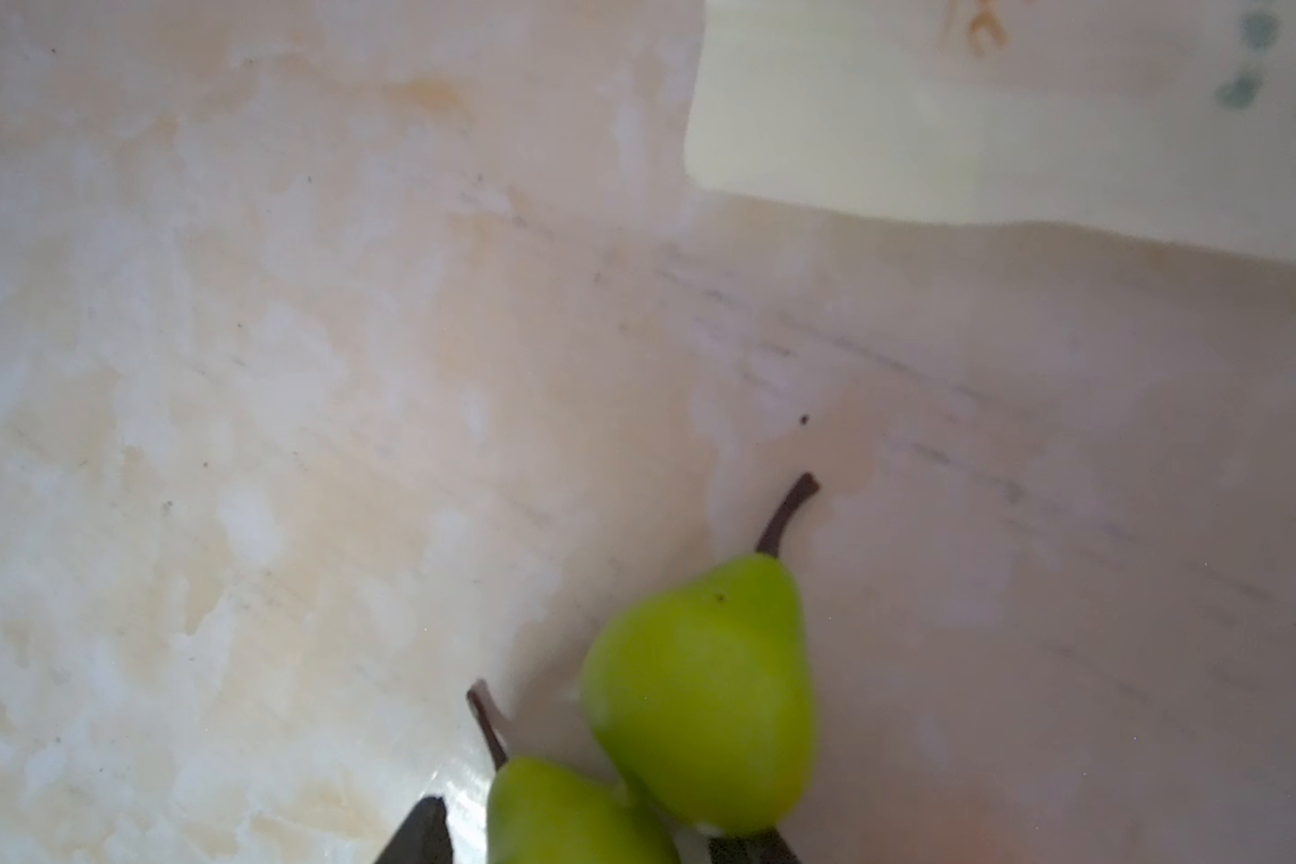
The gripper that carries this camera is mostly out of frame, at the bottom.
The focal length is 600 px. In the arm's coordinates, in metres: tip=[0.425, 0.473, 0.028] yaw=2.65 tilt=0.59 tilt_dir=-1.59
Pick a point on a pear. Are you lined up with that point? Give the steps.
Pear: at (582, 863)
Where the gripper would land: (574, 825)
Error right in the picture: about 0.004 m
Error up in the picture: about 0.001 m
Picture right, in the arm's axes = (cos(yaw), sin(yaw)) = (cos(2.65), sin(2.65)) = (-0.882, 0.472)
Picture up, in the arm's axes = (-sin(yaw), cos(yaw)) = (-0.472, -0.882)
Move = error right * picture right + error up * picture up = 0.004 * (-0.882, 0.472) + 0.001 * (-0.472, -0.882) = (-0.004, 0.001) m
Target = tip + move = (0.425, 0.473) + (-0.004, 0.001) = (0.421, 0.474) m
Distance to move = sqrt((-0.004)^2 + 0.001^2) = 0.004 m
Lined up (within 0.02 m)? 0.004 < 0.02, so yes
